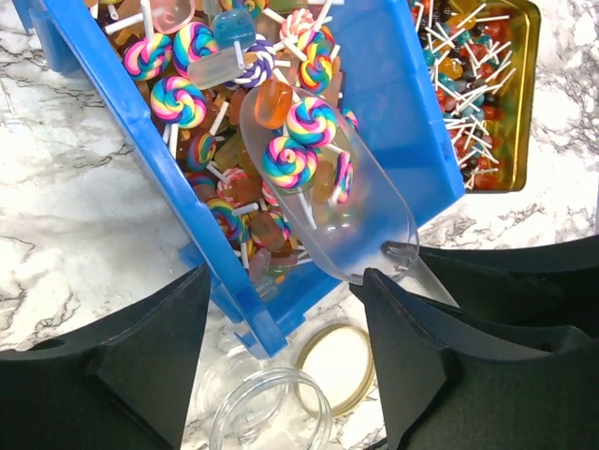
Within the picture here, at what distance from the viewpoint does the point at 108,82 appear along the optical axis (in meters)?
0.122

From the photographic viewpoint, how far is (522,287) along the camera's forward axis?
15.9 cm

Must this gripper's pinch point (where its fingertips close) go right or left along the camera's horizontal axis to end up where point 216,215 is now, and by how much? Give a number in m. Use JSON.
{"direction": "left", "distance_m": 0.041}

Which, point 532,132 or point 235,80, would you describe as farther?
point 532,132

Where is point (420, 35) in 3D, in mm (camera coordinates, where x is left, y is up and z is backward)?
(-102, 168, -315)

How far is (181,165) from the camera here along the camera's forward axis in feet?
0.679

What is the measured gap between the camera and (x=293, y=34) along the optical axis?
0.640 feet

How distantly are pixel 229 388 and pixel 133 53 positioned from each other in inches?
9.25

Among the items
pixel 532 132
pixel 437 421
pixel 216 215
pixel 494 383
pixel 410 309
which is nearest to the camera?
pixel 494 383

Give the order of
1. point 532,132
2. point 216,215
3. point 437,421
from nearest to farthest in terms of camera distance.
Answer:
point 437,421 → point 216,215 → point 532,132

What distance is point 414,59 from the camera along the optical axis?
0.189 m

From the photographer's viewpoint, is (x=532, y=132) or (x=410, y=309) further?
(x=532, y=132)

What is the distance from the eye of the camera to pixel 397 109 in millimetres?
214

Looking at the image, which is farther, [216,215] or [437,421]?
[216,215]

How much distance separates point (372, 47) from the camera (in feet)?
0.668

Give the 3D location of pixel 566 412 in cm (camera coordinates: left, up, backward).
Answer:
(-3.0, -2.1, -4.2)

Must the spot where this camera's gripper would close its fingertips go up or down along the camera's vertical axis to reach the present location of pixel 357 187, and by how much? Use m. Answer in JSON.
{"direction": "up", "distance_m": 0.041}

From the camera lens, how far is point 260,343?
165 millimetres

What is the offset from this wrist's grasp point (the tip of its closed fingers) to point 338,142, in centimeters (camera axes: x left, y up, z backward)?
(-2.4, 6.2, -3.1)

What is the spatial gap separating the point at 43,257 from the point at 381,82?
22.2 cm

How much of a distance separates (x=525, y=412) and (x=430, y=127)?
179 mm

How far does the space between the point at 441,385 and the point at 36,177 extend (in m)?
0.232

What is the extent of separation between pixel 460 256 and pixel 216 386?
0.202 m

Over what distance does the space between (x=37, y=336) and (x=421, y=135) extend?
25.5 cm

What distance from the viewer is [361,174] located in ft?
0.621

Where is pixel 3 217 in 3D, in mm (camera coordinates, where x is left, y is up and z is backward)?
(166, 7, -201)

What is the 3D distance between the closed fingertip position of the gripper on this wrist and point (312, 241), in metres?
0.032
